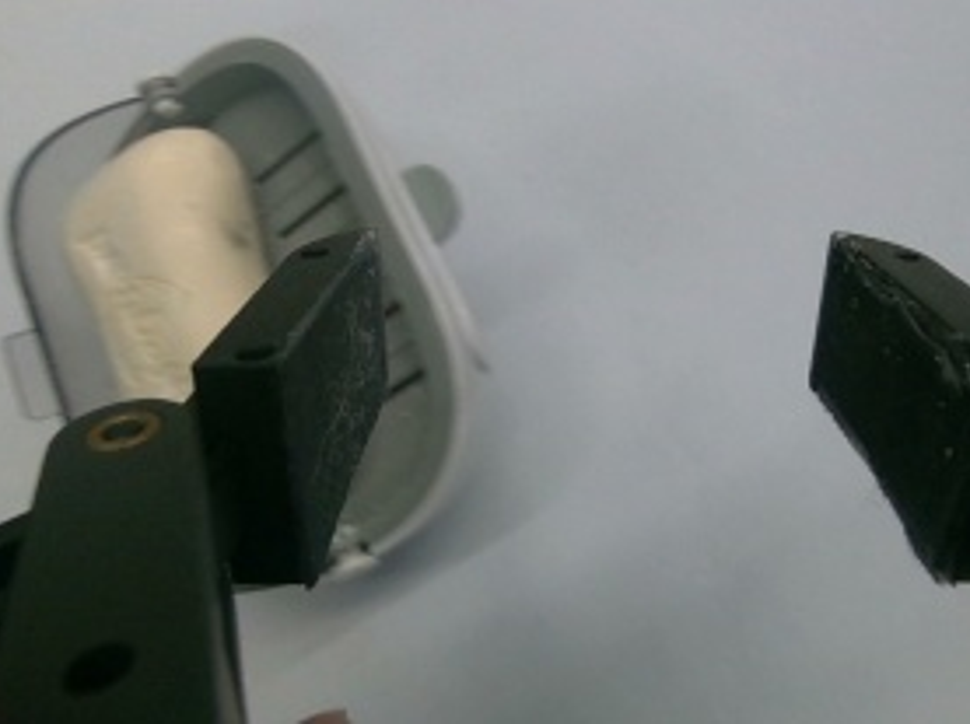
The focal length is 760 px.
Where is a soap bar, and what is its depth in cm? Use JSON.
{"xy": [162, 225], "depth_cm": 17.5}
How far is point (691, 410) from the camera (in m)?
0.215
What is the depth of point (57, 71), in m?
0.237
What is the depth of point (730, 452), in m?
0.212
